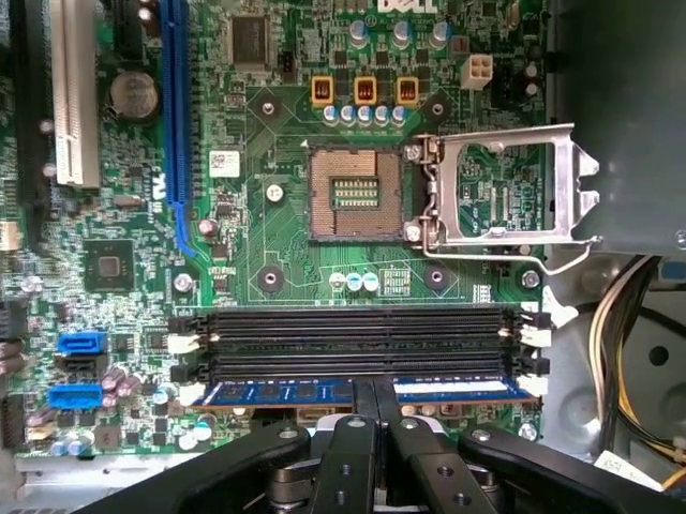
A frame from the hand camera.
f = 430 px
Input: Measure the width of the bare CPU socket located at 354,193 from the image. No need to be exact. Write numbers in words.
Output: Thirty-nine millimetres
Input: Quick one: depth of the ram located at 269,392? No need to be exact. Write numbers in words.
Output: One hundred eighty millimetres
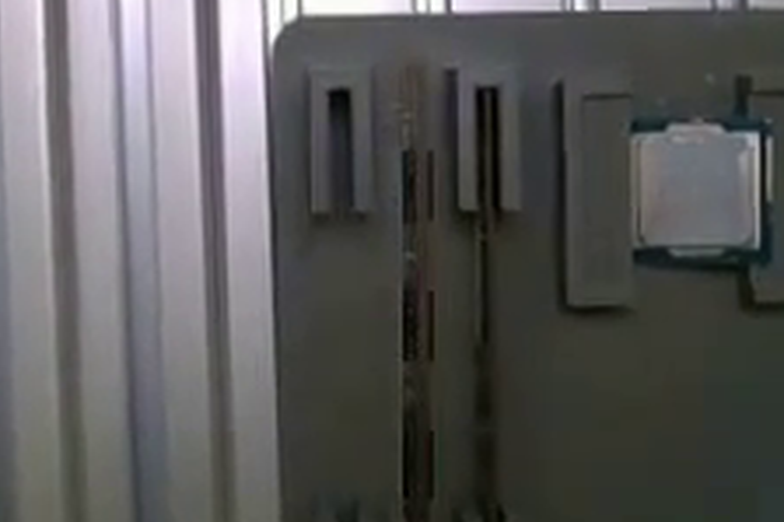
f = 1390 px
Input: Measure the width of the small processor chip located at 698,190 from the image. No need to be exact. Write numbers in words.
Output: Thirty-three millimetres
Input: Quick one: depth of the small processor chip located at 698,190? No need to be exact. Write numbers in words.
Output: Three hundred forty-seven millimetres
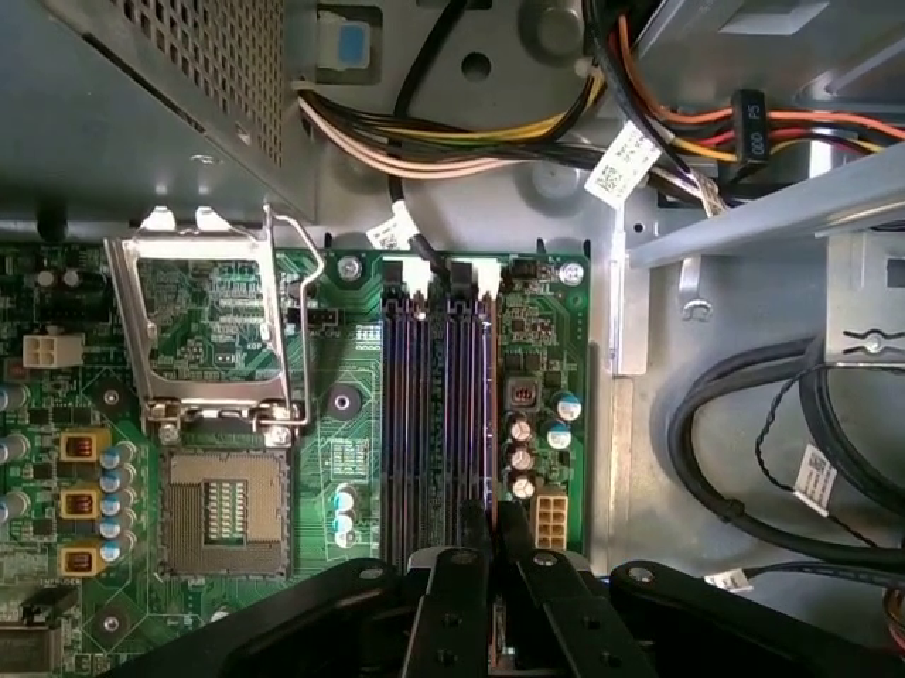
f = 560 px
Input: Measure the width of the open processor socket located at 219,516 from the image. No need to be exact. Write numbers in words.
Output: Forty millimetres
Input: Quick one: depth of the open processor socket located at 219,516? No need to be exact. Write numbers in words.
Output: One hundred eighty-two millimetres
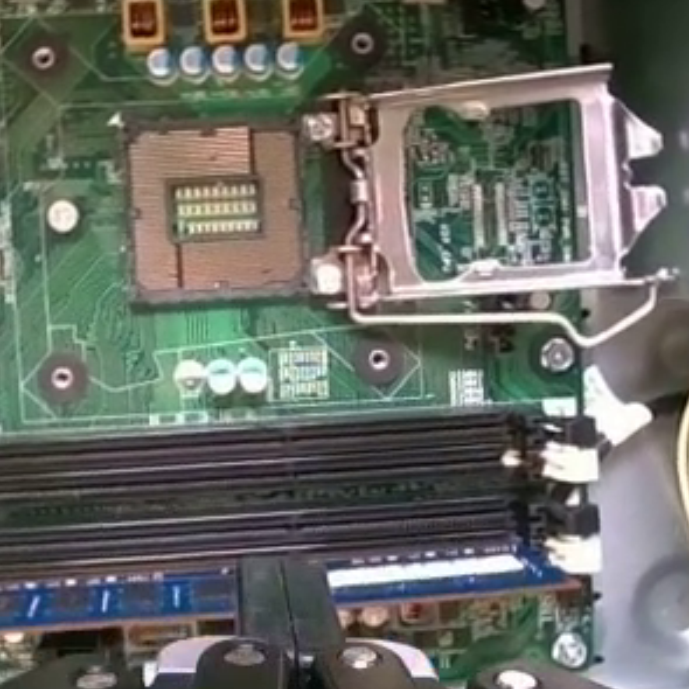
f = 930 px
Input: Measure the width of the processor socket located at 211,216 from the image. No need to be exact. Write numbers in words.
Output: Thirty-nine millimetres
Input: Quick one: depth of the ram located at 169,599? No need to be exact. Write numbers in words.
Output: One hundred ninety-nine millimetres
